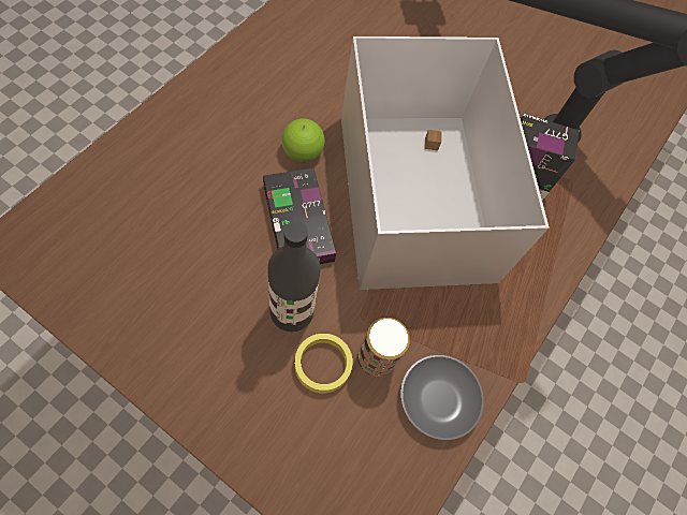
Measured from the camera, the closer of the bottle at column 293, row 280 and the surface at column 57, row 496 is the bottle at column 293, row 280.
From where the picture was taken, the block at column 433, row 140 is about 1139 mm away.
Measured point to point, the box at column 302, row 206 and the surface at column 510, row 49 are 653 mm apart.
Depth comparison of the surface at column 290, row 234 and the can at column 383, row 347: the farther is the can at column 383, row 347.
